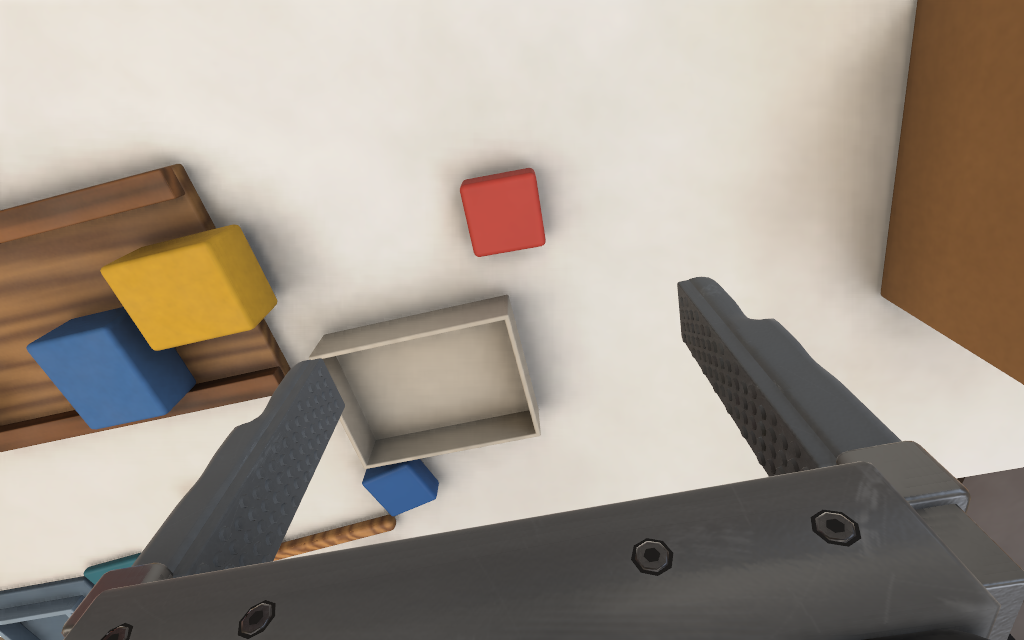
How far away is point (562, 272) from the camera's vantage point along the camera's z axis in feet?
0.96

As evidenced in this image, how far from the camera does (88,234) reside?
0.878 ft

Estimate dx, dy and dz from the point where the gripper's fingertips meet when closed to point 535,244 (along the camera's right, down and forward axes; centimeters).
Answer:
(1.6, -4.9, 11.0)

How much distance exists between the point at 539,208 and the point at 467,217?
0.125ft

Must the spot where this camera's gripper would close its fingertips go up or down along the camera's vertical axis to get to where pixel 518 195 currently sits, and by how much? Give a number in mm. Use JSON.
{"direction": "up", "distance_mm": 73}

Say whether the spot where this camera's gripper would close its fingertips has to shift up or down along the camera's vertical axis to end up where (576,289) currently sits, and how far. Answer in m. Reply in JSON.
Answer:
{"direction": "up", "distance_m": 0.027}

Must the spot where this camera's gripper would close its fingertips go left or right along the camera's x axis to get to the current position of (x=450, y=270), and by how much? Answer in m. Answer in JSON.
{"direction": "left", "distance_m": 0.033}

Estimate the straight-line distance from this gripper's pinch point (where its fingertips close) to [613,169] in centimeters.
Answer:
15.3

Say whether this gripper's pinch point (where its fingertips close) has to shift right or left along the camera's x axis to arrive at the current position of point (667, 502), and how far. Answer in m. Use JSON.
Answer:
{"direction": "right", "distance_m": 0.024}

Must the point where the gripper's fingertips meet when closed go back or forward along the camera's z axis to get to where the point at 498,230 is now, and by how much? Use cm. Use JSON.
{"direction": "forward", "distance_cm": 10.6}

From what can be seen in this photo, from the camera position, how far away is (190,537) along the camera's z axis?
0.317ft

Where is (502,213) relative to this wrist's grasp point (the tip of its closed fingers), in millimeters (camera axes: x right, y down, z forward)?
(-1, -64, 102)

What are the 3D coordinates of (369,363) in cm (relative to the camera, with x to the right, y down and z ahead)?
(-9.2, 2.8, 31.6)

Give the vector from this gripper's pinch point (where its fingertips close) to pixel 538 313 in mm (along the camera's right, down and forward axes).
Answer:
(20, -13, 150)

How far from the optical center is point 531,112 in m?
0.25

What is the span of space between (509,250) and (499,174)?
0.131ft

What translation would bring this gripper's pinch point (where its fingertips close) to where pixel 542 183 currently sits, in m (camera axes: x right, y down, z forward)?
(0.020, -0.083, 0.113)

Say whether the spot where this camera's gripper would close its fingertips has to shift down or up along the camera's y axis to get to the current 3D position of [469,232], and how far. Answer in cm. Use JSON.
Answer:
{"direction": "up", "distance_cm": 5.5}

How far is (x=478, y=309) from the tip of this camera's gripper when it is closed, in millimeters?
135

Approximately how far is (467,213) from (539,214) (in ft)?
0.12
